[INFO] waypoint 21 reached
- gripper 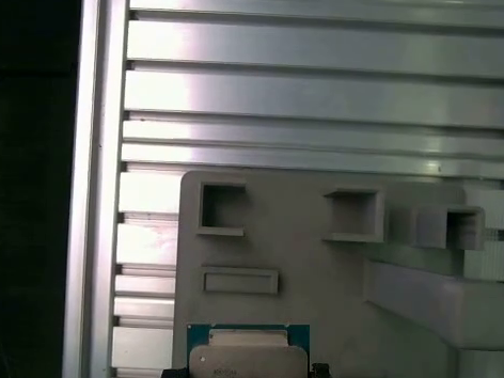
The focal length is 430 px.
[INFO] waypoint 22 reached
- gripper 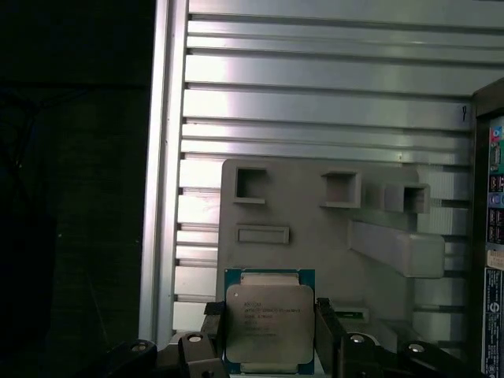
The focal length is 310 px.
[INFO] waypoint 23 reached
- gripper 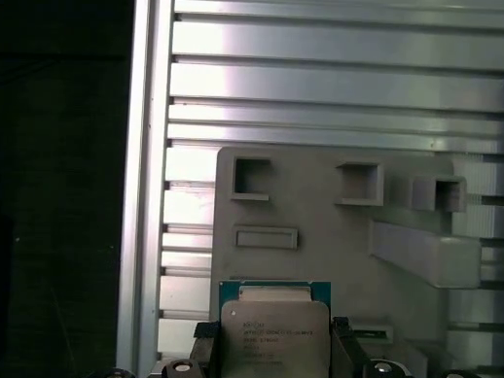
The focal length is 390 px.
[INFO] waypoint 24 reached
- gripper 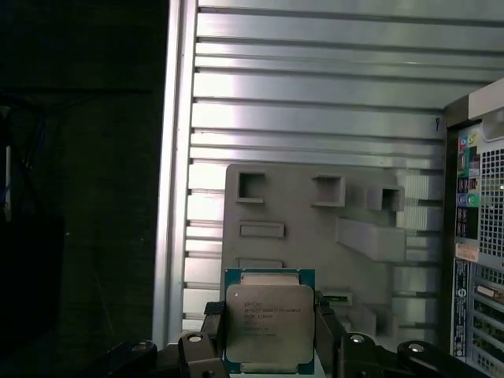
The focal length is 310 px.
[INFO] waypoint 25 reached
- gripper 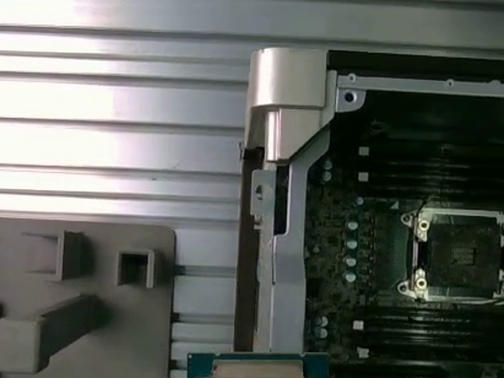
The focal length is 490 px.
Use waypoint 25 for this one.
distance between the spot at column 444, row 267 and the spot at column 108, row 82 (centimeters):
31.7
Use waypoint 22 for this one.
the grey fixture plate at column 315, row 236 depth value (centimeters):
34.2
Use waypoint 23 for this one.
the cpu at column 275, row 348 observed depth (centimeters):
14.9
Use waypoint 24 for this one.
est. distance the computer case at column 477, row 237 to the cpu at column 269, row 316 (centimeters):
31.5
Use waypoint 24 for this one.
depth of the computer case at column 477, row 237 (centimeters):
34.7
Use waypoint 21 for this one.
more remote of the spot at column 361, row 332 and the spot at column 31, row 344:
spot at column 31, row 344
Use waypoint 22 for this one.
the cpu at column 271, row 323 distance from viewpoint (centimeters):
14.9
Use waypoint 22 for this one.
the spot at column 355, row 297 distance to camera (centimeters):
34.0
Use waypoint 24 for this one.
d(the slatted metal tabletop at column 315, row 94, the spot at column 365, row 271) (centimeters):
23.4
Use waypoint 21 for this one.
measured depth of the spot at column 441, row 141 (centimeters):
34.4
